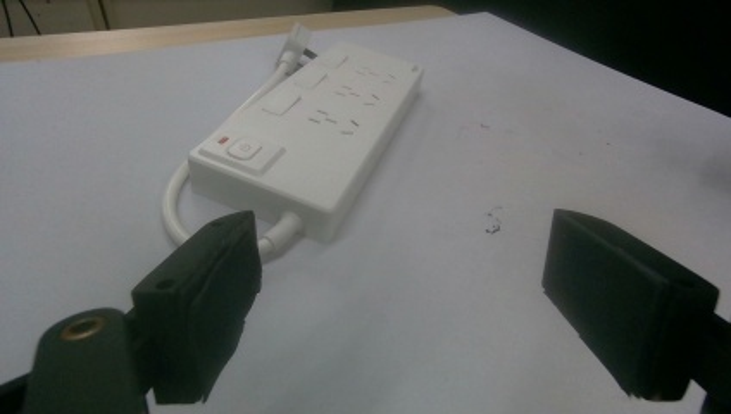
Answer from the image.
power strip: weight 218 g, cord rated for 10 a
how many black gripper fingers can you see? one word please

two

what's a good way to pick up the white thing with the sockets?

grip it across its narrow sides and keep clear of the cord so it doesn't snag.

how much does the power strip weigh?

the power strip weighs 218 g.

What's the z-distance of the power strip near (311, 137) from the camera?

Approx. 8.9 inches

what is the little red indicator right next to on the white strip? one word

button

